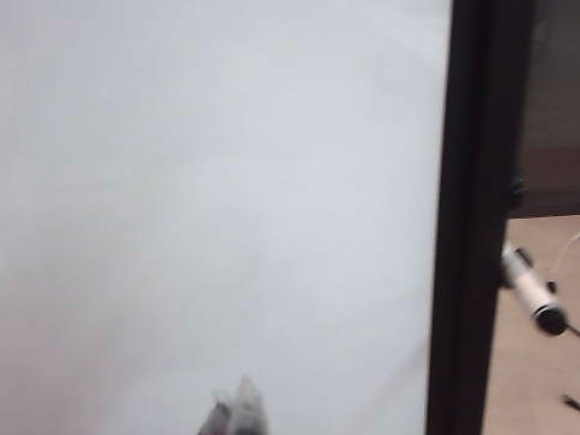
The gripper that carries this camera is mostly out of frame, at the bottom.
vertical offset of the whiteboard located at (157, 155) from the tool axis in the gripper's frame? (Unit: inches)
It's 2.3 inches down in the gripper's frame.

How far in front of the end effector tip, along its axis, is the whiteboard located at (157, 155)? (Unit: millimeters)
About 213 millimeters.

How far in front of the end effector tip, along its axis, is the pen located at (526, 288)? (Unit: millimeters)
About 174 millimeters.

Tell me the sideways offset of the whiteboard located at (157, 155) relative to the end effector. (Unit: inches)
Estimate: 2.6 inches to the left.

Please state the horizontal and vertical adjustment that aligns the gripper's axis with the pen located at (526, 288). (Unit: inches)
You'd move 5.4 inches to the right and 4.6 inches down.

